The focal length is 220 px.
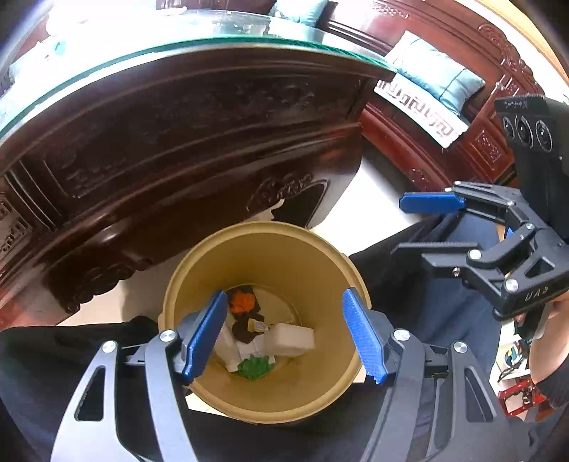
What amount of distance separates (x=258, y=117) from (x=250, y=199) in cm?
12.2

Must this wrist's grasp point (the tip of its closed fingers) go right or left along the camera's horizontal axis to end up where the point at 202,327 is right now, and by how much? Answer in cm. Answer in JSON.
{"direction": "left", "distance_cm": 3.5}

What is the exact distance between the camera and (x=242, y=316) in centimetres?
48.3

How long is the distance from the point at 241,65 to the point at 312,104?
0.451 feet

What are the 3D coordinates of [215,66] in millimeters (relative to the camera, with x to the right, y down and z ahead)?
(-54, -133, 125)

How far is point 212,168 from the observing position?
23.0 centimetres

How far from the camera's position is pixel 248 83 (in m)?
0.167

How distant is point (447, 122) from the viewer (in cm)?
46.6

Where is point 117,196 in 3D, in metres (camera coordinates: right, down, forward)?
(-0.168, -0.041, 0.168)

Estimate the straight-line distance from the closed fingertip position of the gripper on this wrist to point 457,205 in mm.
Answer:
157

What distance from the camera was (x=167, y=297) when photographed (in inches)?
9.24

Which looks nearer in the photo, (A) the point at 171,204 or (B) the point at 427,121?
(A) the point at 171,204

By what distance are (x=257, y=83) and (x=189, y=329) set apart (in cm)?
21.0

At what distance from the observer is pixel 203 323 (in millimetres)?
85

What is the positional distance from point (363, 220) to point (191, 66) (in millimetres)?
713

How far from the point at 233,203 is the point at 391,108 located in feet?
2.174

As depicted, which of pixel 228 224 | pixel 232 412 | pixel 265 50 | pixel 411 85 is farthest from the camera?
pixel 411 85

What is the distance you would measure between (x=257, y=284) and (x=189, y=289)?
246mm

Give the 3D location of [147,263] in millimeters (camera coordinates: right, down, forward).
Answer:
(-183, 34, 245)

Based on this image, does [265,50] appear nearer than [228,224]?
Yes

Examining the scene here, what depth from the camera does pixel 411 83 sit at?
2.103ft

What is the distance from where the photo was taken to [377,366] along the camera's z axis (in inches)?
2.65

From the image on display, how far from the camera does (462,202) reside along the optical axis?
0.136 m

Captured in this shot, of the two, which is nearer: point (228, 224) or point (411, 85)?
point (228, 224)

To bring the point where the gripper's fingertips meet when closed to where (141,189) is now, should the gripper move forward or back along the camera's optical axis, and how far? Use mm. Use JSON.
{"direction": "forward", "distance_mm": 53}

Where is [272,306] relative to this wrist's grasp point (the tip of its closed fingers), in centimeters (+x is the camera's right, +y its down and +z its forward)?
(-3.2, 13.4, 38.4)

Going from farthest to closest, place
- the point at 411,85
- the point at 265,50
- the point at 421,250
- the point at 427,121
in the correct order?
the point at 411,85
the point at 427,121
the point at 265,50
the point at 421,250
